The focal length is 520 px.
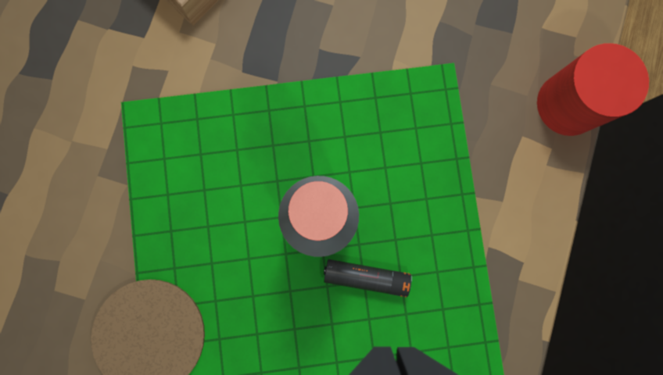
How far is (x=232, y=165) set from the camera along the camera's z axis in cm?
41.5

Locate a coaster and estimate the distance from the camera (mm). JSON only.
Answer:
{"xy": [148, 330], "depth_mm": 395}

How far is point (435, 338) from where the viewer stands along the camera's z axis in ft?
1.319

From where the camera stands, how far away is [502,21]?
1.428 ft

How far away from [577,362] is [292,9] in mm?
838

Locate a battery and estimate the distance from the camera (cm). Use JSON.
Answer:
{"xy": [367, 278], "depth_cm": 38.8}

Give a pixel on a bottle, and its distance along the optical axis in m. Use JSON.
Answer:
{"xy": [318, 216], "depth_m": 0.263}

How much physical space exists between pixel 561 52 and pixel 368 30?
6.40 inches

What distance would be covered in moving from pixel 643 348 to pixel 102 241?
0.769 meters

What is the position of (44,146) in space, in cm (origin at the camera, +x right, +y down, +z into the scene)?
(-23.0, -3.3, 41.6)

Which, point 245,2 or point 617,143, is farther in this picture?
point 617,143

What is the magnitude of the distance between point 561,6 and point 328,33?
0.199 m

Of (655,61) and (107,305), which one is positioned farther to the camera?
(655,61)

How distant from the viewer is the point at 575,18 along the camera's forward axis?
0.437 metres

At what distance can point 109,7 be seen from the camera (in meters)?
0.431

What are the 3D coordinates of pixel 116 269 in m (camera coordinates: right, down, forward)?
(-0.169, 0.065, 0.406)

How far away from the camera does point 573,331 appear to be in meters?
0.983

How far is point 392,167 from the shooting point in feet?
1.368

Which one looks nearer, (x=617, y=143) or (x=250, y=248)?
(x=250, y=248)

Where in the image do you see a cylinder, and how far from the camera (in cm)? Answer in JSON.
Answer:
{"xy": [593, 90], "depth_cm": 36.4}

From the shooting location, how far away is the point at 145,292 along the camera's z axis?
39.8 centimetres
